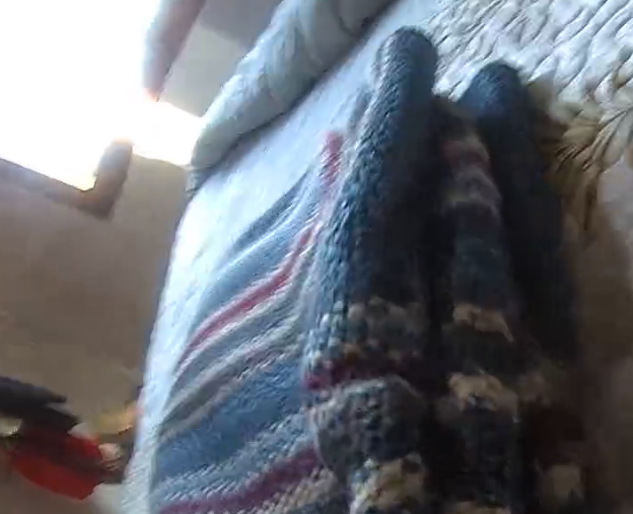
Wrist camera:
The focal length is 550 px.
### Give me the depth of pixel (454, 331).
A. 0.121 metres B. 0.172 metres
A. 0.121 metres

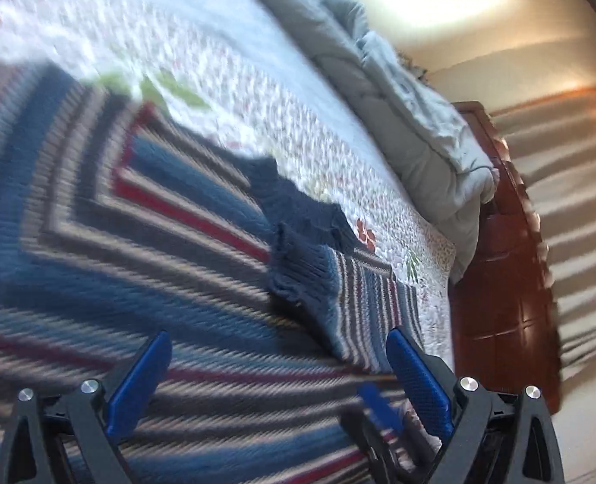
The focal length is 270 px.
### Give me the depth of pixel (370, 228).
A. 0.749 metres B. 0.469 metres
B. 0.469 metres

